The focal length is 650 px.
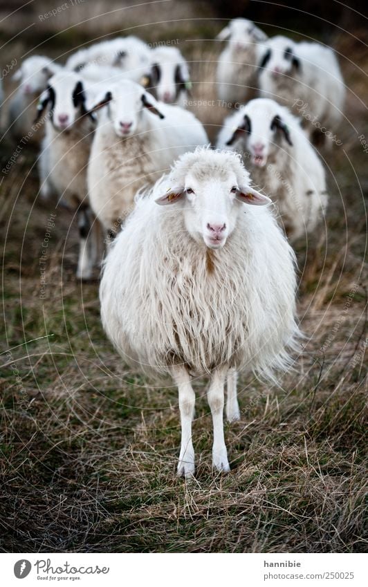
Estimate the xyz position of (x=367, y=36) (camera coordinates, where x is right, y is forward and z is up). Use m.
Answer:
(3.49, 12.32, 4.89)

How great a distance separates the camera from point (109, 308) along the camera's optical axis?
4.15 metres

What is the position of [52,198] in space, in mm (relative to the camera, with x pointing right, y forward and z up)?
(-1778, 8750, 1279)

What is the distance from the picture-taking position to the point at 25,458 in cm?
393

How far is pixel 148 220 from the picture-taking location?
155 inches

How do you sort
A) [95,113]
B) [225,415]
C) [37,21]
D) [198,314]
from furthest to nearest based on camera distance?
[37,21] > [95,113] > [225,415] > [198,314]

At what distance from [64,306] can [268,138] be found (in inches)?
94.8

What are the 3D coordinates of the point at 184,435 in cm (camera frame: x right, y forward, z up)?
(0, 387, -85)

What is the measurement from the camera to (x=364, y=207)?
26.1ft

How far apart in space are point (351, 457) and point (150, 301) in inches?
60.0

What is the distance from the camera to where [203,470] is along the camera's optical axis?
383 centimetres

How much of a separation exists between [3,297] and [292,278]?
321 centimetres

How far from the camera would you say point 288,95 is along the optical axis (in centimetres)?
804

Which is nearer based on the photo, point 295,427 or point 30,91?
point 295,427

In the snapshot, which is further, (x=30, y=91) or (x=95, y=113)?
(x=30, y=91)

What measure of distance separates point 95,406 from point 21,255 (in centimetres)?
289

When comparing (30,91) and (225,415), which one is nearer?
(225,415)

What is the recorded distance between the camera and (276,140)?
5766mm

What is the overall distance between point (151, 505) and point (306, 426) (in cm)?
114

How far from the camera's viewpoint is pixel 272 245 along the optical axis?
4039 mm

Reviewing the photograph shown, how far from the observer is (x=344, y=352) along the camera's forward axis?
517 cm

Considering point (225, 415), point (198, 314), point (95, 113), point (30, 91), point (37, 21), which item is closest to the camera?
point (198, 314)

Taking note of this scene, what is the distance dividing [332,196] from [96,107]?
12.7 ft
